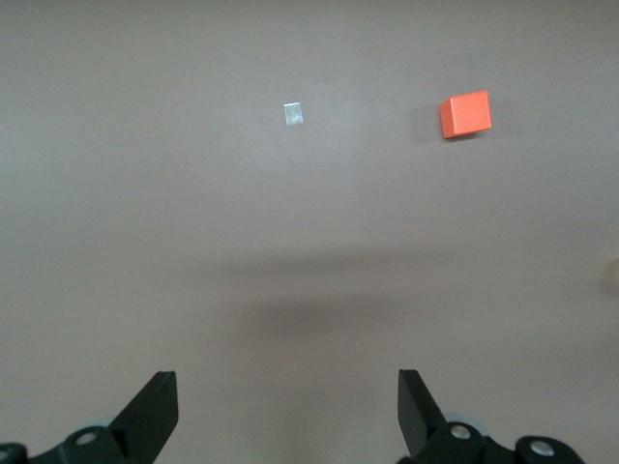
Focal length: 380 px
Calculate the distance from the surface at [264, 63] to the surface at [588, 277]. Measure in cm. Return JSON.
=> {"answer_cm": 57.2}
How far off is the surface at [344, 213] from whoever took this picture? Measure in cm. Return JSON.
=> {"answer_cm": 55.3}
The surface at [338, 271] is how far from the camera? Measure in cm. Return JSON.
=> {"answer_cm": 56.5}
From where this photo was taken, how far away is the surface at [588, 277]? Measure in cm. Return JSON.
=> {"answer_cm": 55.8}
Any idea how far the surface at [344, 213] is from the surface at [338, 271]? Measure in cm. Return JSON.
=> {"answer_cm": 8.8}
